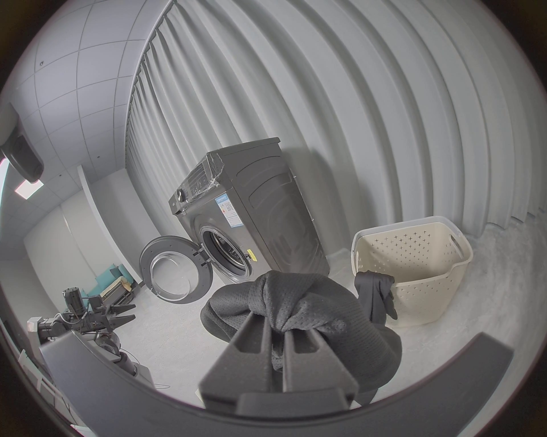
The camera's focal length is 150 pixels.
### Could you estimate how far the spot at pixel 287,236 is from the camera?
58.4 centimetres

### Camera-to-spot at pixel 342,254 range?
96.8 centimetres

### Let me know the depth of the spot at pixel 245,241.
48.9 centimetres

